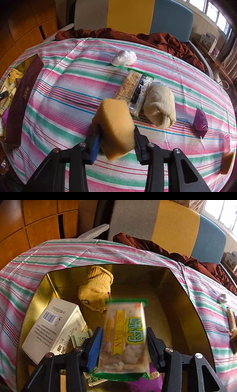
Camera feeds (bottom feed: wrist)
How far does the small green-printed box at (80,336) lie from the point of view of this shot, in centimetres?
about 12.3 centimetres
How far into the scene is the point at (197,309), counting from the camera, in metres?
about 0.213 metres
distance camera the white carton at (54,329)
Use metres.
about 0.106 metres
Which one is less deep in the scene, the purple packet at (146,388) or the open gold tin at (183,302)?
the purple packet
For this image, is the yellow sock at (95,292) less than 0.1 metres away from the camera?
no
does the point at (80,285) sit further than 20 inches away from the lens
no
